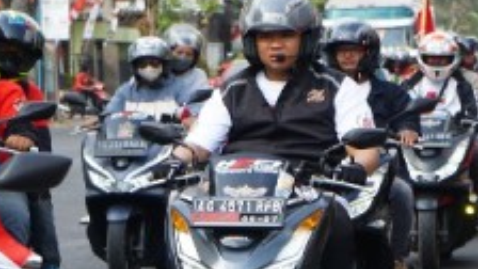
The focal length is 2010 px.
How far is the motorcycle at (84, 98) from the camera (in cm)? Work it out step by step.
Opposite edges: (59, 98), (108, 98)
True span ≈ 31.0 cm
Span in pixels = 108 − 59 = 49 px
Depth = focal length × true span / span in pixels = 2010 × 31.0 / 49 = 1271.6 cm
